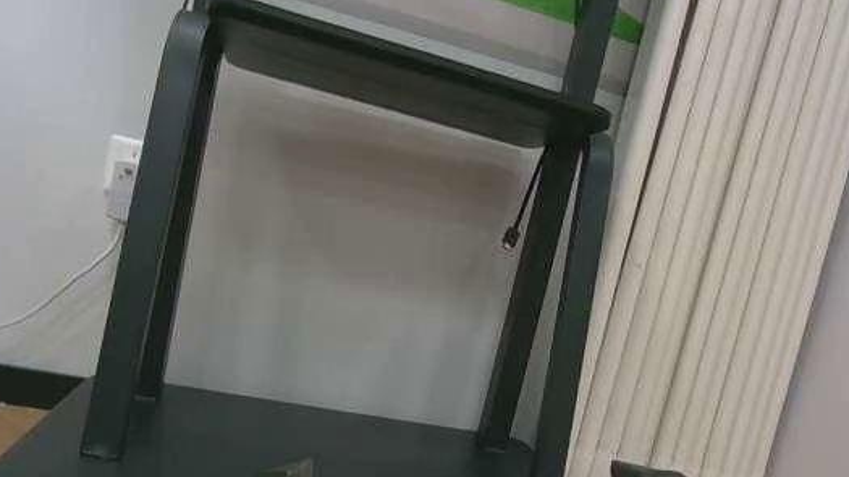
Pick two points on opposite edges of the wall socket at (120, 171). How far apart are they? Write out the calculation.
Physical size ≈ 12.1 cm
Edges: (111, 217), (127, 138)
Apparent size = √((127 − 111)² + (217 − 138)²) = 81 px
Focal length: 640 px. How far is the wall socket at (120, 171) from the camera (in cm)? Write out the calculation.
Distance from the camera = focal length × physical size ÷ apparent size = 640 × 12.1 ÷ 81 = 95.6 cm
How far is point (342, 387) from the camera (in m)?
1.05
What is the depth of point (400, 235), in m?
1.03
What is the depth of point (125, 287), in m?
0.68
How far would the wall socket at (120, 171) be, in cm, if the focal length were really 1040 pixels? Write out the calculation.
Distance from the camera = focal length × physical size ÷ apparent size = 1040 × 12.1 ÷ 81 = 155.4 cm
